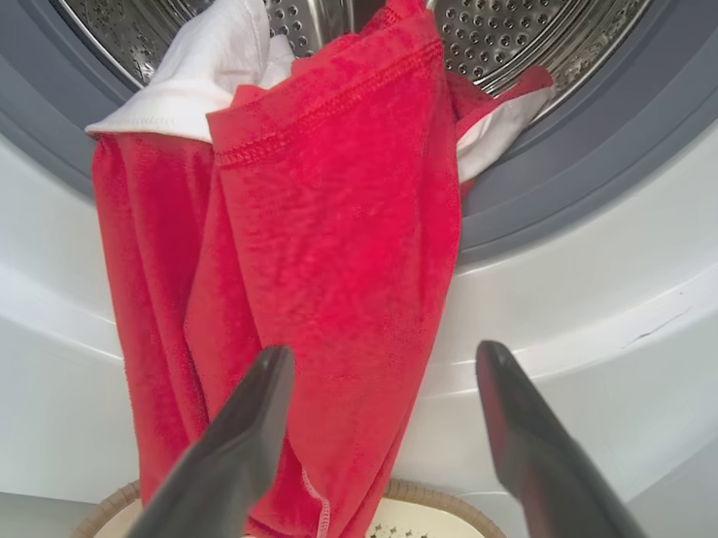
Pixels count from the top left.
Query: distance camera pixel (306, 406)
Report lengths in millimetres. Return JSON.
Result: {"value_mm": 211}
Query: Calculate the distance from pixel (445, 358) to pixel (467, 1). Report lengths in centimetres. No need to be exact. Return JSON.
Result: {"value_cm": 38}
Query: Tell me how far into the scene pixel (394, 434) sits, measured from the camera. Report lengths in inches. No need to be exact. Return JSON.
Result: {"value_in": 9}
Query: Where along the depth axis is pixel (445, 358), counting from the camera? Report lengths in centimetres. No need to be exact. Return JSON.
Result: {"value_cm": 29}
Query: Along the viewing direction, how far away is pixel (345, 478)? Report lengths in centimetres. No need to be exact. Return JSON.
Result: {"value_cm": 24}
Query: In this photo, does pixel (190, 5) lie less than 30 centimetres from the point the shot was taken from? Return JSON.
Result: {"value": false}
